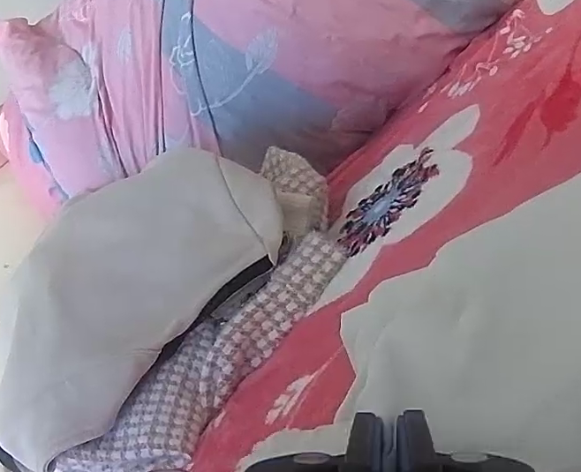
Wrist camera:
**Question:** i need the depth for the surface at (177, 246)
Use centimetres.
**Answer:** ~58.3 centimetres

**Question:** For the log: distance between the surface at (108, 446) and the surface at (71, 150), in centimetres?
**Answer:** ~47.7 centimetres

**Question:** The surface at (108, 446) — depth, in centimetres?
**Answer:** ~50.6 centimetres

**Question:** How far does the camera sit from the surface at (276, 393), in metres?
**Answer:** ~0.451 metres

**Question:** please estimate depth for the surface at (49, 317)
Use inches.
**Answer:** ~21.7 inches

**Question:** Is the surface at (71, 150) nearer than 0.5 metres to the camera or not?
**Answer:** No

